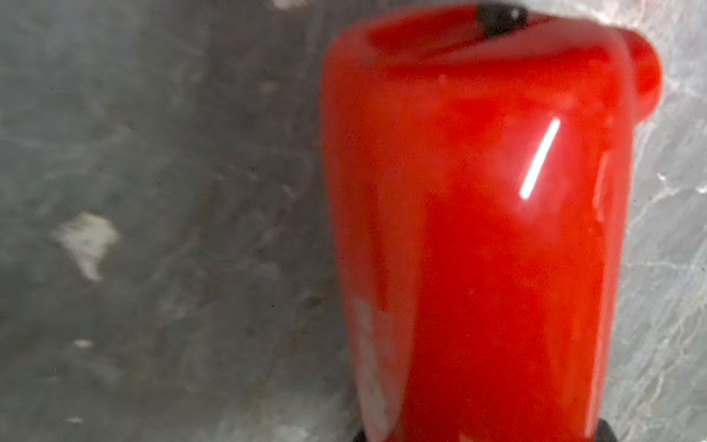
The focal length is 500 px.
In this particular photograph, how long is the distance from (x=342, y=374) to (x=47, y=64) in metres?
0.07

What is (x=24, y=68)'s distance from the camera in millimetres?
83

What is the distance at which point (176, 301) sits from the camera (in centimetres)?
10.0

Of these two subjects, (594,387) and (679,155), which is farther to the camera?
(679,155)

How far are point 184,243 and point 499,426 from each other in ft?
0.20

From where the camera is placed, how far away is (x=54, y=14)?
0.08 m

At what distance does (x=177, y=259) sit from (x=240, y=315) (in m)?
0.01

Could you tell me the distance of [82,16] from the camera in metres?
0.08

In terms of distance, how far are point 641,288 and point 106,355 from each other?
109 millimetres

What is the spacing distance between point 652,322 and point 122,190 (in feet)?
0.37

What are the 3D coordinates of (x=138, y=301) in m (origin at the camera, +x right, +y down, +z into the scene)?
(-0.035, 0.012, 0.100)

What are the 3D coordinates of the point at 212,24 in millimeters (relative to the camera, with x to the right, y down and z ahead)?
(-20, -28, 81)

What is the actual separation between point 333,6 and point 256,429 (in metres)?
0.08

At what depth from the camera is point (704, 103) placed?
88 millimetres

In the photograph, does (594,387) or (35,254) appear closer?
(594,387)

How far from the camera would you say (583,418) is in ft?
0.21

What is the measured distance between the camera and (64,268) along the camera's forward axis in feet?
0.32

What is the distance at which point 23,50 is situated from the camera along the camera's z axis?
0.08 metres

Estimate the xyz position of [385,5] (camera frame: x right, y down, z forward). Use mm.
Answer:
(6, -33, 80)

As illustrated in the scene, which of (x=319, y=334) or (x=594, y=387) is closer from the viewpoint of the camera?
(x=594, y=387)

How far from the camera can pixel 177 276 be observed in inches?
3.85
